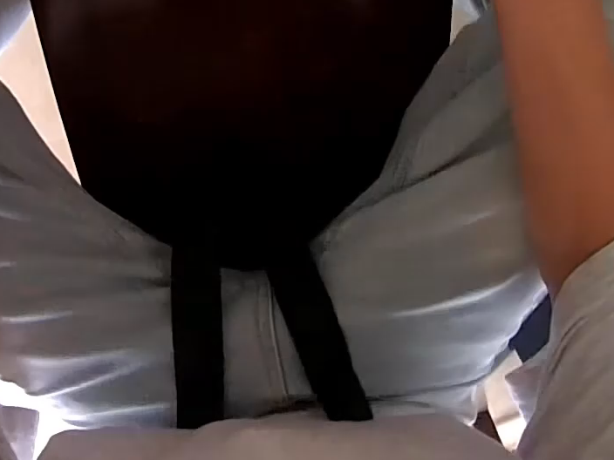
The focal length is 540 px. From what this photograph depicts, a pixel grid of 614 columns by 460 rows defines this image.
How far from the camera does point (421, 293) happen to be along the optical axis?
34.3cm

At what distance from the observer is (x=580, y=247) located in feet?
0.909

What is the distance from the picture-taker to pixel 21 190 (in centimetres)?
27.2

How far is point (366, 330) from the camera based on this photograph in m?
0.346

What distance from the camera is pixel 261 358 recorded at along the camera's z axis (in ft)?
1.138

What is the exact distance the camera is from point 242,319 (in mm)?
344

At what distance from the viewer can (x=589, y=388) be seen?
24.7 centimetres

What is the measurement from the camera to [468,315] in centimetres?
36.8
